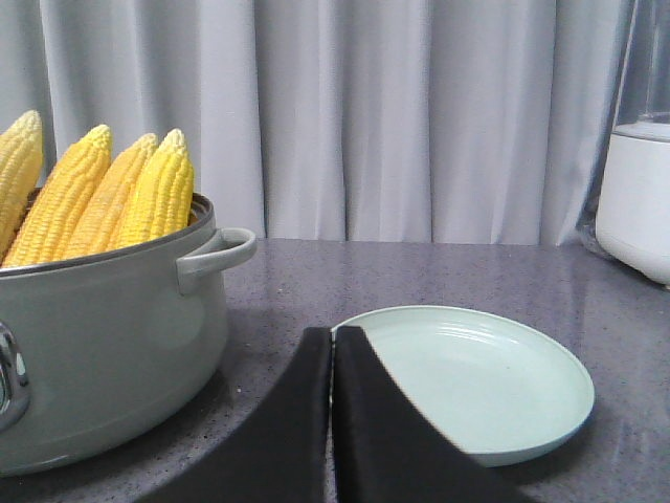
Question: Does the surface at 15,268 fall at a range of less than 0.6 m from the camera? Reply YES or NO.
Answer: YES

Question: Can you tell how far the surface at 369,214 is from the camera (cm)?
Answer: It's 77.9 cm away.

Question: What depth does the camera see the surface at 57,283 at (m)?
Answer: 0.269 m.

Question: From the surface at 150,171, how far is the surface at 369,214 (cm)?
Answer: It's about 42.7 cm.

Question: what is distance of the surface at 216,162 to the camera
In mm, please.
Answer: 761 mm.

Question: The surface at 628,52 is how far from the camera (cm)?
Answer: The surface at 628,52 sits about 65.3 cm away.

